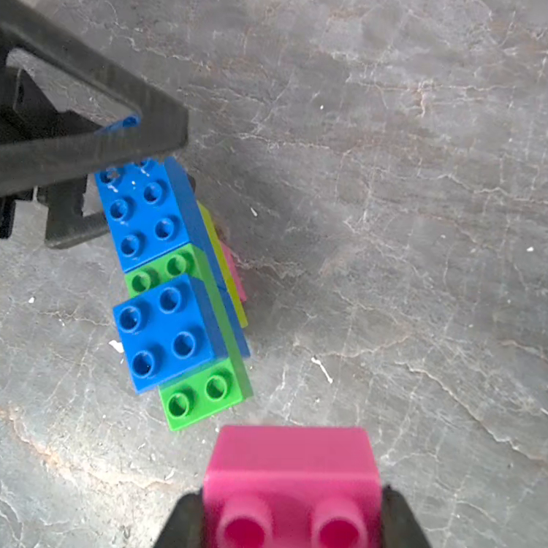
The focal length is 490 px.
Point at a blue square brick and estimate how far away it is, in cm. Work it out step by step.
Pixel: (166, 321)
Opposite edges: (124, 348), (214, 315)
Span in the image = √((214 - 124)² + (348 - 315)²) = 96 px
Real span ≈ 3.6 cm
Depth = focal length · real span / span in the image = 490 · 3.6 / 96 = 18.4 cm
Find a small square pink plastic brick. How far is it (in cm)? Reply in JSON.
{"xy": [292, 486], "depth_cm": 8.6}
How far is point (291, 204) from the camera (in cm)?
28.4
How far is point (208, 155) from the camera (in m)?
0.300
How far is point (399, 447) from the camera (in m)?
0.244
